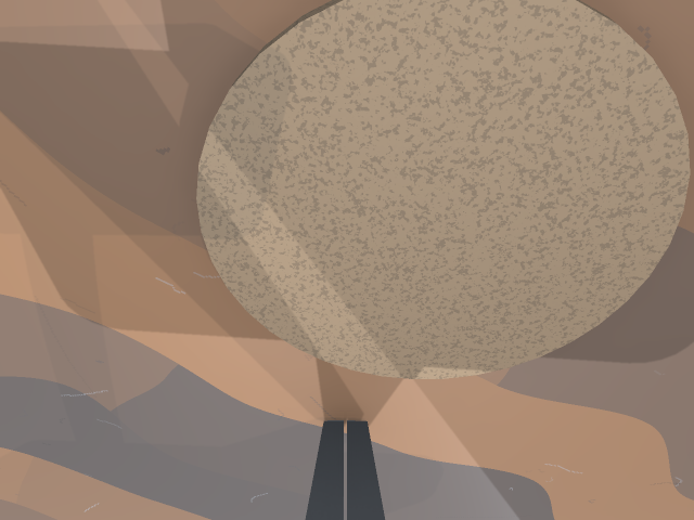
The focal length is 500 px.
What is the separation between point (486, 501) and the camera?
7.07 inches

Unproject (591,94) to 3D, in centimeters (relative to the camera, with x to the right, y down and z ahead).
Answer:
(3.9, -2.6, 7.9)

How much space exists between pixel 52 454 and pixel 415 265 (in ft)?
0.506

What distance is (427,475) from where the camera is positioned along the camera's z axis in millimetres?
170

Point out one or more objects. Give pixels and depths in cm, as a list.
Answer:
- coaster (442,181): 9.1 cm

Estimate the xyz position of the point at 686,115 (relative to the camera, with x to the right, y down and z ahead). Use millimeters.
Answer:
(57, -24, 84)

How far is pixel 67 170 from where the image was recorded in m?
0.099

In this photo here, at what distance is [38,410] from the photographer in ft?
0.517

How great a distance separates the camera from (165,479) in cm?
18.4

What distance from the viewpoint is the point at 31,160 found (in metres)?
0.098

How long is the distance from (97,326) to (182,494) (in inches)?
3.75

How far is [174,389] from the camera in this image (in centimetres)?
14.6

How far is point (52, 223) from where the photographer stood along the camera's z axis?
0.354 feet

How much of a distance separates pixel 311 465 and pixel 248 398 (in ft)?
0.136
